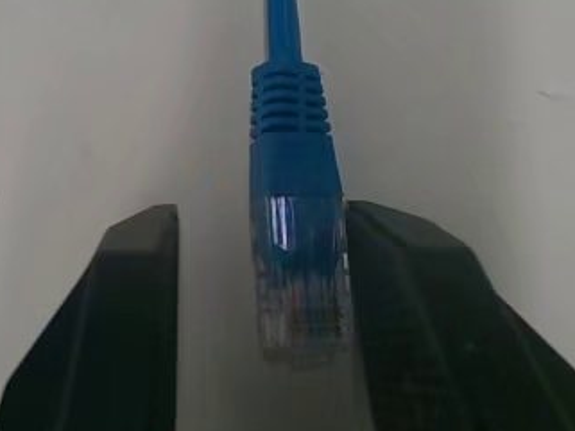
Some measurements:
Question: Please tell me the depth of the spot at 81,313 as seen from the camera.
Answer: about 7.1cm

Question: Which of these two is further from the camera: the spot at 165,244, the spot at 520,151?
Answer: the spot at 520,151

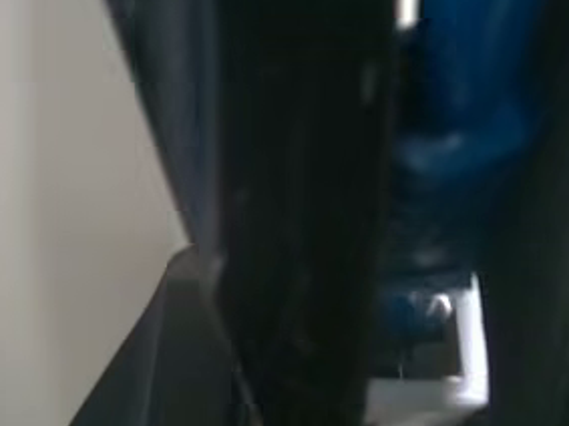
Question: Please tell me the depth of the spot at 401,372 as seen from the camera.
Answer: about 7.3cm

